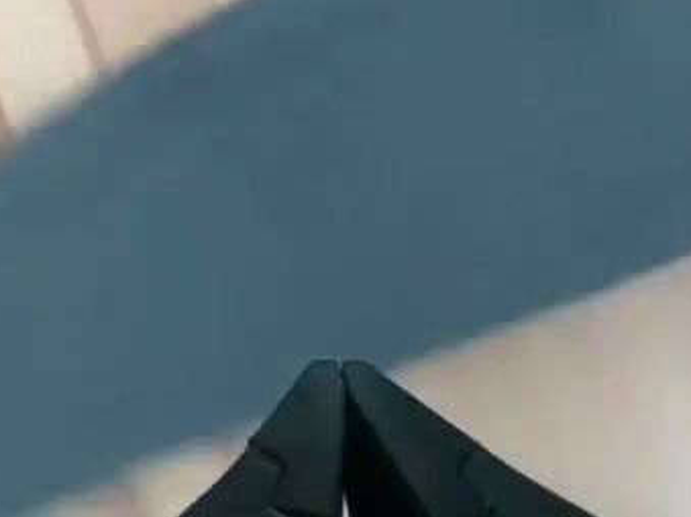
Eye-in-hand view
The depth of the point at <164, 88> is 229 mm.
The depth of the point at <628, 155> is 200 mm.
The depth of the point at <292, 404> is 84 mm.
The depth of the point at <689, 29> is 195 mm.
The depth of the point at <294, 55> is 219 mm.
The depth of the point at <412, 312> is 215 mm.
